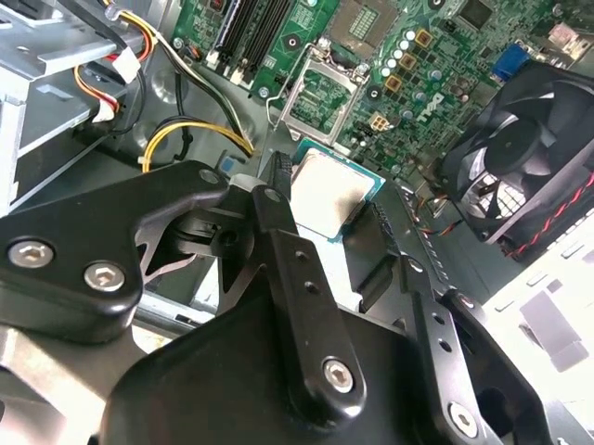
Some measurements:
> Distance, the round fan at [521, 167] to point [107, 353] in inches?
Approximately 8.5 in
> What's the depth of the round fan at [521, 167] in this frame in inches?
Approximately 8.0 in
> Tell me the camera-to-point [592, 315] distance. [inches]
Approximately 17.0 in
